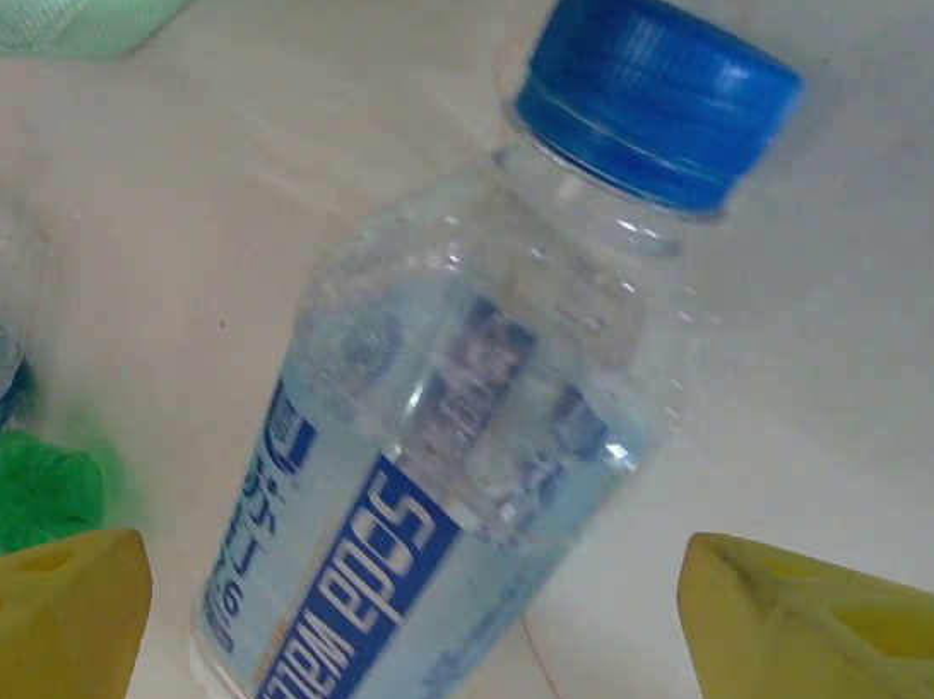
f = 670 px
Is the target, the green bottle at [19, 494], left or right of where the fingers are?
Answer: left
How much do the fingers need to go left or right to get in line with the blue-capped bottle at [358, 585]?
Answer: 0.9 cm left
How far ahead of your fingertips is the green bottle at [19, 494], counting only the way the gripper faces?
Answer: 11.7 cm
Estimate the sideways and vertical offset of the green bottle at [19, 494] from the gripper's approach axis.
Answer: 14.2 cm left / 9.1 cm down
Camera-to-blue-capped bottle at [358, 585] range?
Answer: 10.5 cm
